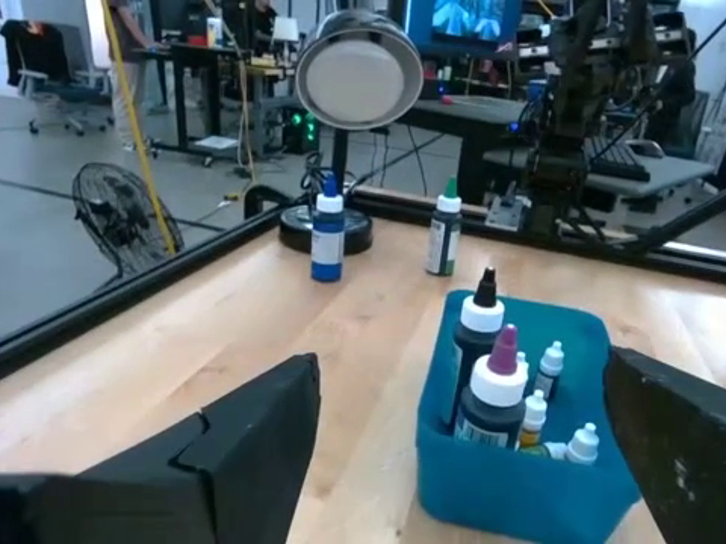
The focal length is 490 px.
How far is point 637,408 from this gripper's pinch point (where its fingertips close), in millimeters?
37

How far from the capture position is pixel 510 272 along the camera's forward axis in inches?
25.08

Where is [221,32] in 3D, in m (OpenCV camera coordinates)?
(-0.982, -1.683, 3.549)

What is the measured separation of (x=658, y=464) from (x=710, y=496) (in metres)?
0.01

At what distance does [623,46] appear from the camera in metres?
0.49

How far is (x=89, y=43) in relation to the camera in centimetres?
426.3

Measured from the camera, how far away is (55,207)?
114.99 inches

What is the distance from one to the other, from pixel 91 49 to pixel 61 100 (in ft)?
1.73

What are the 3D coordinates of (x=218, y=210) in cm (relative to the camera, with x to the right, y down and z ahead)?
(-80.1, -34.4, 284.7)

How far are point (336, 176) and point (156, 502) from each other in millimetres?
559

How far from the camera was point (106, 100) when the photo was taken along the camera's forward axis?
4.41 m

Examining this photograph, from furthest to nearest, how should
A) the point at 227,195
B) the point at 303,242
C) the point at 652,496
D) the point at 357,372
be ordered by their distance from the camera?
1. the point at 227,195
2. the point at 303,242
3. the point at 357,372
4. the point at 652,496

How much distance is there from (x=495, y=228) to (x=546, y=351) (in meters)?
0.41

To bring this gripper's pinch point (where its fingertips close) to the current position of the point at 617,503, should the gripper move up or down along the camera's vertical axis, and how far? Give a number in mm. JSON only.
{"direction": "down", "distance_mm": 101}

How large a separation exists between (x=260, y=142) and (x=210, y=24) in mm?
847

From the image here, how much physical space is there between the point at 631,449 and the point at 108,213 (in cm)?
220.0

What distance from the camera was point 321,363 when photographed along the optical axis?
0.43 metres

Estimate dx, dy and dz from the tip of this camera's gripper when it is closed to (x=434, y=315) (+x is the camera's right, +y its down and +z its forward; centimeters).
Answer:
(5.6, 2.6, 40.9)

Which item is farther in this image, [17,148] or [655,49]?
[17,148]

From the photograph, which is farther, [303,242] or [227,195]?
[227,195]

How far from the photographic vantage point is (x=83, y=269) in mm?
2267

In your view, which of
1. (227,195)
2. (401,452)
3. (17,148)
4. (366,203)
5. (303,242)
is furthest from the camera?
(17,148)

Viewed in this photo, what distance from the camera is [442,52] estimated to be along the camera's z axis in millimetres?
1327

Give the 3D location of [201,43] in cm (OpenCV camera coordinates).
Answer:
(-114.3, -164.3, 363.7)

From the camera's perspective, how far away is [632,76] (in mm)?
505

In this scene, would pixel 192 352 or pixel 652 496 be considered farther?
pixel 192 352

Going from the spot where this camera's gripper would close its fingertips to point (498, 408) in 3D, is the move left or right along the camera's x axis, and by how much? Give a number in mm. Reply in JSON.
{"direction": "right", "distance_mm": 54}
